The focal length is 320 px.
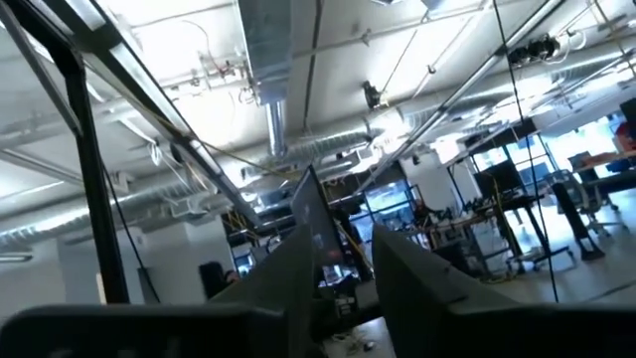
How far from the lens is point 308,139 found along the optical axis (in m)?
4.917

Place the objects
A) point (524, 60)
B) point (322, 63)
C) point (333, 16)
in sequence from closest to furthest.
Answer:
point (333, 16), point (322, 63), point (524, 60)

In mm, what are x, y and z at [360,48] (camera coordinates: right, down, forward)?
(469, -1389, 3348)

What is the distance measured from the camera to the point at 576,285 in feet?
10.859

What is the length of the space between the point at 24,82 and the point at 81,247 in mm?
3463

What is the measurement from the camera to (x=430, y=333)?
0.065 metres

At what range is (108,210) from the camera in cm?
73.3

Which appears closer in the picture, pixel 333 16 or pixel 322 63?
pixel 333 16

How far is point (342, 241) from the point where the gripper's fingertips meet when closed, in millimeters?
1041

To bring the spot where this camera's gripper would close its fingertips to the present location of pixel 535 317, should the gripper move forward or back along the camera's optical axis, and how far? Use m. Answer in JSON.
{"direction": "back", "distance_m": 0.070}

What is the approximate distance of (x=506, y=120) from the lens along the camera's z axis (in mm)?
5448

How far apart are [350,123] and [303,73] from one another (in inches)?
64.52

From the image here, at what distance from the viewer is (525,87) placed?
4.727 meters

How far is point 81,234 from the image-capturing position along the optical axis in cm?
477.0

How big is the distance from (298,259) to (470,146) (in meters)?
6.098

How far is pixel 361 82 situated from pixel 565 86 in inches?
136.83

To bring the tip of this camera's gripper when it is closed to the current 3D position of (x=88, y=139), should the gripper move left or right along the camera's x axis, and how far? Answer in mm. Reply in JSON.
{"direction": "left", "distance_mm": 521}

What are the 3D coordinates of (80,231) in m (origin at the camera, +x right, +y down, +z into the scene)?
(-3.369, 0.703, 4.631)

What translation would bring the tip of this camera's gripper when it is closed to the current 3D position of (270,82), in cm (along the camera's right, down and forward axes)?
(-39.7, -89.4, 272.0)

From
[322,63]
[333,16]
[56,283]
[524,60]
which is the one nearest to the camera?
[333,16]

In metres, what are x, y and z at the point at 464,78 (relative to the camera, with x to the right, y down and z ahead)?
(2.160, -1.505, 4.654)

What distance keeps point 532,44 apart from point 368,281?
415.7 cm

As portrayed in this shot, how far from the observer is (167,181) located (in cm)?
450.3

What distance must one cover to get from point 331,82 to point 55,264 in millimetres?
4738

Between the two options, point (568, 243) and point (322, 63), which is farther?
point (568, 243)

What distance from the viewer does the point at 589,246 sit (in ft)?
13.778

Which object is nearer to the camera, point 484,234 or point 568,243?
point 568,243
